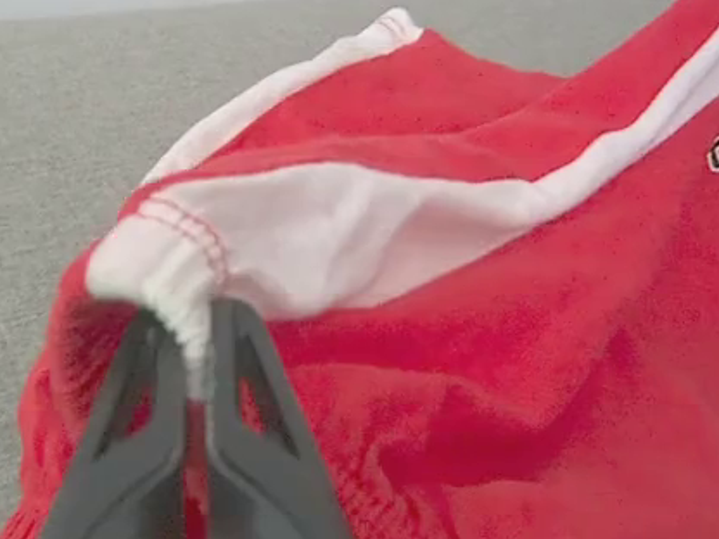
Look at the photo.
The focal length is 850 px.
Measured from the camera, the spot at (144, 45) is 37 cm away.
From the viewpoint of this photo, the spot at (4, 384) is 21 cm away.
The spot at (144, 123) is at a depth of 32 cm.
The spot at (165, 33) lies at roughly 38 cm from the camera.
The vector from the spot at (4, 384) to the spot at (165, 33) has a length of 22 cm.
